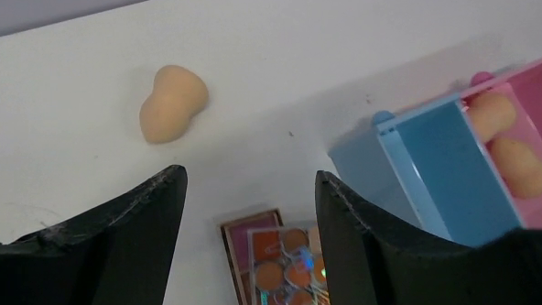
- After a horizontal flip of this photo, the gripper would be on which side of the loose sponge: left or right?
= left
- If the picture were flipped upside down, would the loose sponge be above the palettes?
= no
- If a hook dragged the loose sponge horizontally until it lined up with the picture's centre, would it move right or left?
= right
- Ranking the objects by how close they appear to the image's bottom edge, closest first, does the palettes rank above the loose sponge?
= yes
